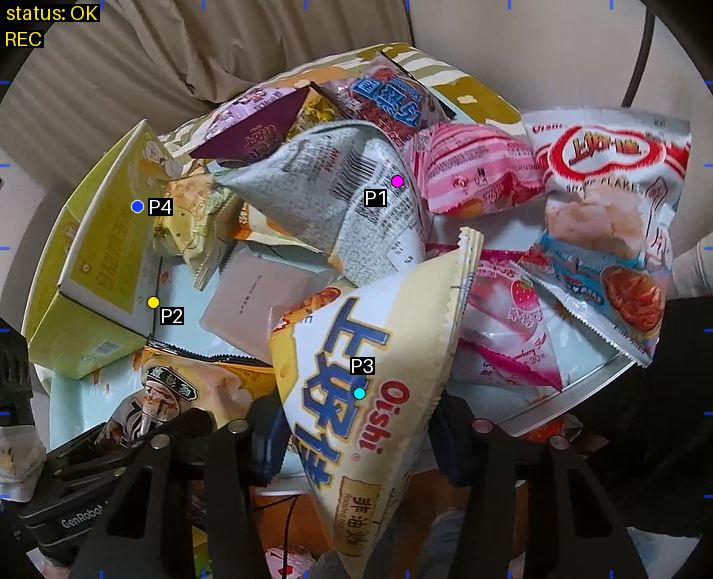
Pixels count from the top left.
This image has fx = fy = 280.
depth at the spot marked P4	22 centimeters
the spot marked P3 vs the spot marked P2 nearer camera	the spot marked P3
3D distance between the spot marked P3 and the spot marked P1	9 centimeters
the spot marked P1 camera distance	11 centimeters
